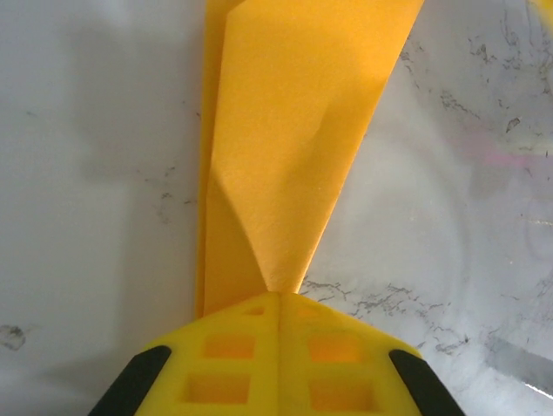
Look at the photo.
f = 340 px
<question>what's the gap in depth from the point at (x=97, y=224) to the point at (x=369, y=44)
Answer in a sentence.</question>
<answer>Subtracting the depth of the point at (x=97, y=224) from that of the point at (x=369, y=44) gives 3.2 centimetres.</answer>
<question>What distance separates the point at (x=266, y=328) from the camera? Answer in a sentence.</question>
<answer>Relative to the camera, the point at (x=266, y=328) sits at a depth of 7.1 centimetres.</answer>
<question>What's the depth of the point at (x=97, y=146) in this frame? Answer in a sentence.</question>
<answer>Measured from the camera, the point at (x=97, y=146) is 6.6 centimetres away.</answer>
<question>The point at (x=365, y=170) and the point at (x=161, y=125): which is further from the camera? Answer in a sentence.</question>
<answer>When the point at (x=365, y=170) and the point at (x=161, y=125) are compared by camera distance, the farther is the point at (x=365, y=170).</answer>
